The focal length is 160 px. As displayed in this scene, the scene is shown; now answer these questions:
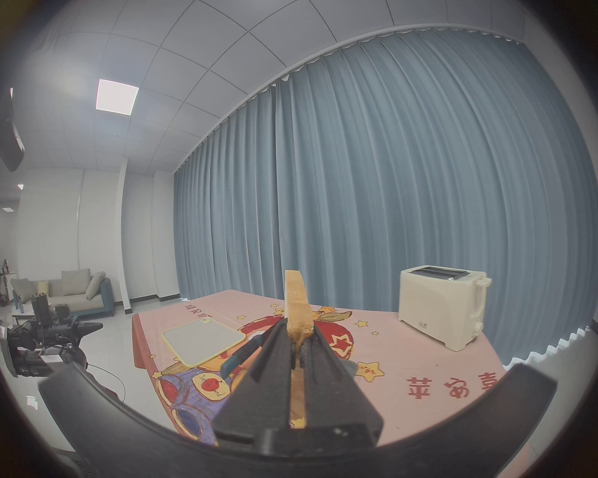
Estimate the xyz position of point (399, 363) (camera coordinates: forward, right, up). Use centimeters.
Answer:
(24.6, 20.5, -25.7)

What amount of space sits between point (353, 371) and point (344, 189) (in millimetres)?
1025

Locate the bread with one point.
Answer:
[297,307]

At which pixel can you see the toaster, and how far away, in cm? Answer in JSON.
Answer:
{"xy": [443, 303], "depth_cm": 26.8}

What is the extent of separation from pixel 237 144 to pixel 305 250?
1.520 metres

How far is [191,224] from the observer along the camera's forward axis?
94.70 inches

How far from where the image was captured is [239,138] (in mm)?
1684

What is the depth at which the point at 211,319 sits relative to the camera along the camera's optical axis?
53.4cm

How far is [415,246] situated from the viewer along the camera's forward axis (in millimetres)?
842

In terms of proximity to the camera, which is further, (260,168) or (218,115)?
(218,115)

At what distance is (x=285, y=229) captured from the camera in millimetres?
1296

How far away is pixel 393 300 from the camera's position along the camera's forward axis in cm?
90.7

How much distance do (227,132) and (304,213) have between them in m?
1.682

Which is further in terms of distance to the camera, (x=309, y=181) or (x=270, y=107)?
(x=270, y=107)

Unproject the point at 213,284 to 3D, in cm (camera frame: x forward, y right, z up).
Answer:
(202.7, -118.0, -62.6)

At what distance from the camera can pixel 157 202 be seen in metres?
2.804

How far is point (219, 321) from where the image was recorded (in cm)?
52.3

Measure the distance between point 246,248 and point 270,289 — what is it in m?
0.500

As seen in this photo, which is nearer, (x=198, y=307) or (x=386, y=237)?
(x=198, y=307)
